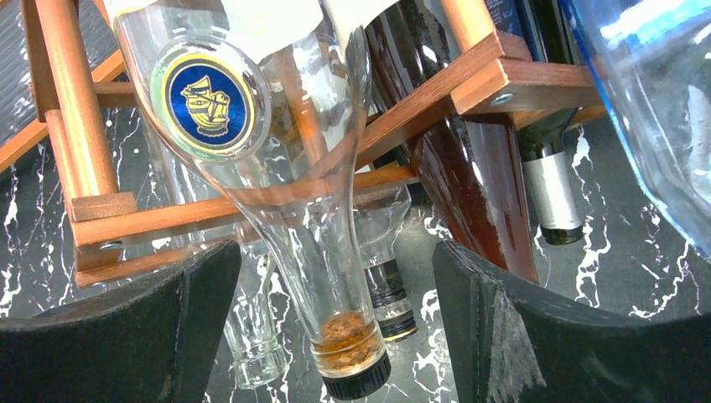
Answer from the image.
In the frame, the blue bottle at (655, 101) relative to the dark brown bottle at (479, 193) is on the right.
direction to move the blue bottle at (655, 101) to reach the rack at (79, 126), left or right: left
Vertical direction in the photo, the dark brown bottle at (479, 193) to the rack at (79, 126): up.
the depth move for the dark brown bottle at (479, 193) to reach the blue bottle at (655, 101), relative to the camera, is closer
